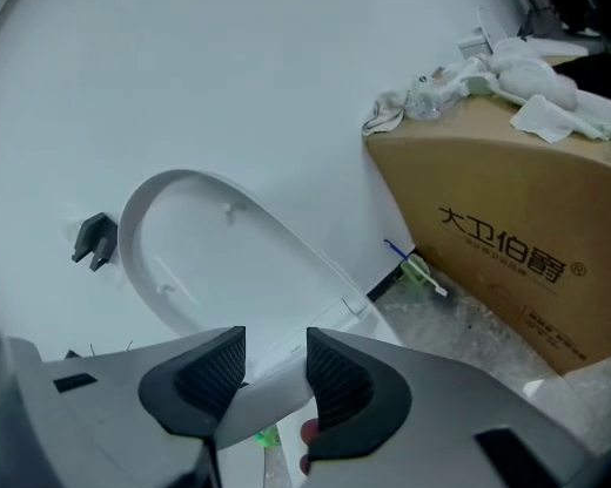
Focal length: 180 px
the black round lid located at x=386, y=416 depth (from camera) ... no black round lid visible
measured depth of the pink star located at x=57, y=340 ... can't see any pink star
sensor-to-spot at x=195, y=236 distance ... 30.5cm
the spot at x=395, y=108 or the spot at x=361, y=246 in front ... the spot at x=395, y=108
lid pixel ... x=202, y=257
